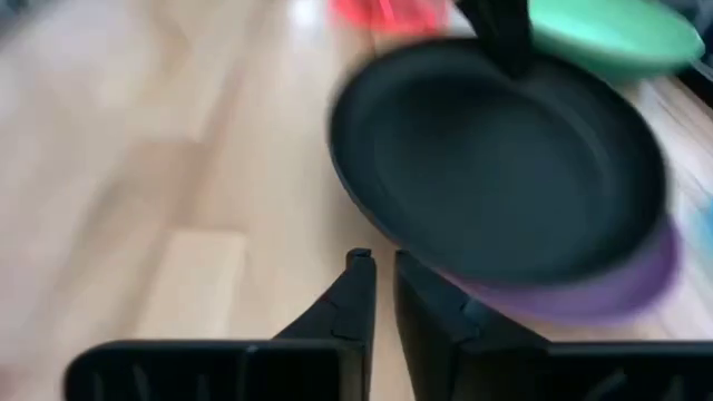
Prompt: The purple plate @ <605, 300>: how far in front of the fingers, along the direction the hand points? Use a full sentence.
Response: Ignoring sideways offset, the purple plate @ <605, 300> is ahead of the fingertips along the gripper's axis by 7.1 centimeters.

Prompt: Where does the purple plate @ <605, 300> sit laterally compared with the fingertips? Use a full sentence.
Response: To line the gripper up with the purple plate @ <605, 300>, it needs to move 12.8 centimeters right.

